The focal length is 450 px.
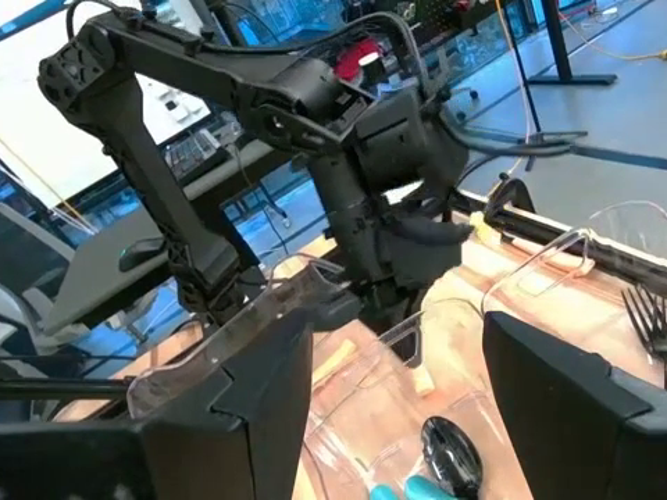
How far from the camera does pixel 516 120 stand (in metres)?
2.942

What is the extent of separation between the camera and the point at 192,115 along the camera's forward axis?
3025 millimetres

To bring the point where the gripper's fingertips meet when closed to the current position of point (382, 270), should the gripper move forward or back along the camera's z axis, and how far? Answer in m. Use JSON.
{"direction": "forward", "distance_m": 0.275}

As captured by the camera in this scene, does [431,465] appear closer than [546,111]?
Yes

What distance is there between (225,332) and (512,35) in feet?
8.052

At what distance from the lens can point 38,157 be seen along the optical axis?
2.754 m

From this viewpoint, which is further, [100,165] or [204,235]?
[100,165]

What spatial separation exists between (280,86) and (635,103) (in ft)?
9.134

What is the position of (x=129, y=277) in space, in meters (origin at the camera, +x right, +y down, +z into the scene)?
(-0.438, 0.059, 1.006)

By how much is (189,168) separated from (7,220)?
1.226 m

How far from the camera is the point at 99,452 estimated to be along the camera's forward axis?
1.42 inches

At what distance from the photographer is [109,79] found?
45.2cm

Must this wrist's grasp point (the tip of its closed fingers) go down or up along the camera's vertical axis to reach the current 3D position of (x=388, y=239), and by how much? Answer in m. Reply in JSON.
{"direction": "up", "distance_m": 0.027}

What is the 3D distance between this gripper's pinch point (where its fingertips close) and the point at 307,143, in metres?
0.274

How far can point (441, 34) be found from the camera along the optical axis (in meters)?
2.206

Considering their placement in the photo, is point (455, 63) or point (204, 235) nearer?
point (204, 235)

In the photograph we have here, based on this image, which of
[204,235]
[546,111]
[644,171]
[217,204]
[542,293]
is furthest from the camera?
[546,111]

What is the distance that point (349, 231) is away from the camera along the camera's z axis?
381 mm

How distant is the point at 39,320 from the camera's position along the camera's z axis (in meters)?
2.067

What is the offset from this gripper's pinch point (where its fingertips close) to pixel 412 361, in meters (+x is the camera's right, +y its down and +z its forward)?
(0.055, 0.086, 0.308)

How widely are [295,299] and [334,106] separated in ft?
1.201

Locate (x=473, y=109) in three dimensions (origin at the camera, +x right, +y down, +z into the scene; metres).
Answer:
(1.105, -1.114, 3.477)

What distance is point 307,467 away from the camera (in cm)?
44.4

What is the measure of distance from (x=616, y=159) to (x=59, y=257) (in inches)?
101.17

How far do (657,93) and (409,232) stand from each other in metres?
2.804

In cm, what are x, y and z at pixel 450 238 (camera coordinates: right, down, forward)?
(9.5, -1.0, 35.7)

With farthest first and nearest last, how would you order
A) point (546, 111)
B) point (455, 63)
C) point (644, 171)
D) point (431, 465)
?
1. point (455, 63)
2. point (546, 111)
3. point (644, 171)
4. point (431, 465)
